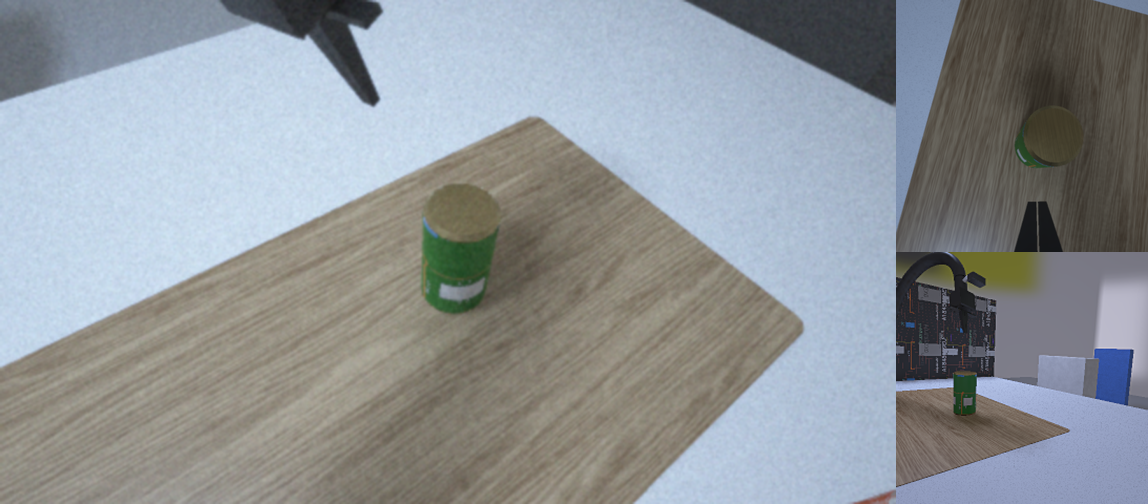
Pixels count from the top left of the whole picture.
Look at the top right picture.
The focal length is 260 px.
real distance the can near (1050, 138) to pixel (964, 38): 23.6 cm.
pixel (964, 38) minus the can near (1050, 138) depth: 13.8 cm.
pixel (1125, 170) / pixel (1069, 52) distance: 20.9 cm.
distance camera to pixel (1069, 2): 44.4 cm.
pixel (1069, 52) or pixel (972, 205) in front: Pixel (972, 205).
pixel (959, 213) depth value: 36.8 cm.
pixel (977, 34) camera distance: 41.6 cm.
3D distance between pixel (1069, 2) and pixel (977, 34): 17.0 cm.
